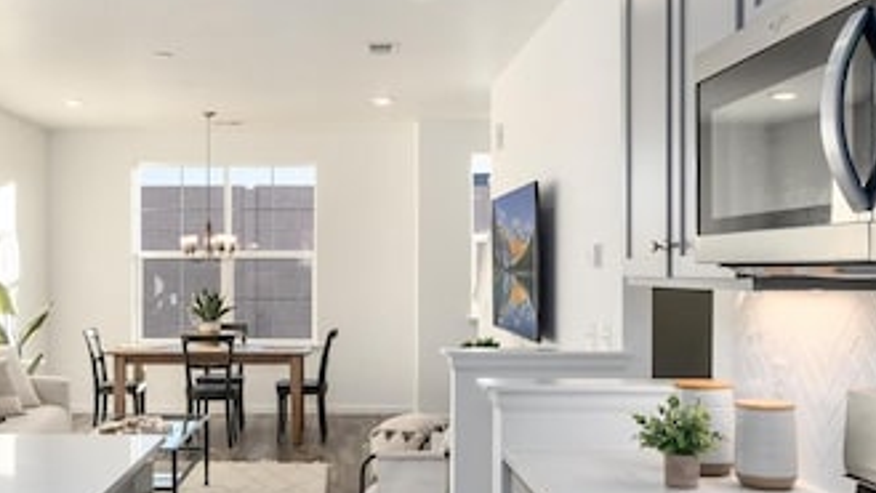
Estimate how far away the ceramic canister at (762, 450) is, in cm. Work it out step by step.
Opposite edges: (766, 400), (766, 490)
True size ≈ 19.9 cm
Apparent size = 490 − 400 = 90 px
Focal length ≈ 1000 px
Distance = focal length × true size ÷ apparent size = 1000 × 19.9 ÷ 90 = 221.1 cm
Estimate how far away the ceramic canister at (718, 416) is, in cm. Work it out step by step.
Opposite edges: (697, 378), (727, 475)
True size ≈ 24.2 cm
Apparent size = √((727 − 697)² + (475 − 378)²) = 102 px
Distance = focal length × true size ÷ apparent size = 1000 × 24.2 ÷ 102 = 237.3 cm
